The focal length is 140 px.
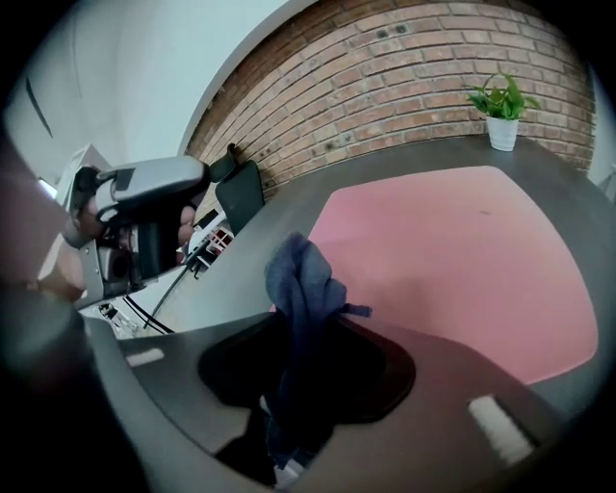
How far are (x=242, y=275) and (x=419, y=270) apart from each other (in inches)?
13.69

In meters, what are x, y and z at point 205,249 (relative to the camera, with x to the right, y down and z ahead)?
(-0.774, 0.065, 0.968)

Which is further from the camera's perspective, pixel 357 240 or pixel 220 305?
pixel 220 305

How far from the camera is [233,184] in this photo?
88.1cm

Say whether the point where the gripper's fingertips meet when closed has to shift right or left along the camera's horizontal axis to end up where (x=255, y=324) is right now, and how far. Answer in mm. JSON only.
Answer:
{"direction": "left", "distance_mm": 22}

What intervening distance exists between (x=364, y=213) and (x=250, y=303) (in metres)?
0.281

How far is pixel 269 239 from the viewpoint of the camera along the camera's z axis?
0.396 m

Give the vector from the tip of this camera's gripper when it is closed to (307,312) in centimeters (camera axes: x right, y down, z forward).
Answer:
(0.7, -0.1, -0.6)

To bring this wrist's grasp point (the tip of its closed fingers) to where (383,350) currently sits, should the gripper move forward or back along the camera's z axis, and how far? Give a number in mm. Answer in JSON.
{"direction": "back", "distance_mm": 58}

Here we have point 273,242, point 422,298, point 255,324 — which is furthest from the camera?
point 273,242

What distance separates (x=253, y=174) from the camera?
0.760m

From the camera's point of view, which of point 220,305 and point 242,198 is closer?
point 220,305

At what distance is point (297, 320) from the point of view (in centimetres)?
9.7

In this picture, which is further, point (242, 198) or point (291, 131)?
point (242, 198)

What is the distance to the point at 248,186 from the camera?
32.20 inches

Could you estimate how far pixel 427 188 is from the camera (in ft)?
0.783

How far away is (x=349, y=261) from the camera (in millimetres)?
214

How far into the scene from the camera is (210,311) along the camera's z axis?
288 mm

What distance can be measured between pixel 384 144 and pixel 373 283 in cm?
61.7

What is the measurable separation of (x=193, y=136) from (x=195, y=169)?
1.357 meters

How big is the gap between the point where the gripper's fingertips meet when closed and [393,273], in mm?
129

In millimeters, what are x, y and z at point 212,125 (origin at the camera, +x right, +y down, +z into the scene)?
(-645, -780, 718)

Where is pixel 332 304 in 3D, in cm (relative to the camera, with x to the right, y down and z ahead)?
(1.8, 4.8, 10.3)

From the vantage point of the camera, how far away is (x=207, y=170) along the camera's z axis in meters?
0.099

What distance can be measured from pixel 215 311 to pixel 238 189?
0.817 meters

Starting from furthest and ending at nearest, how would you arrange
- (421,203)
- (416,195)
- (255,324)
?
(416,195), (421,203), (255,324)

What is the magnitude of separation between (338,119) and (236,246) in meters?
0.655
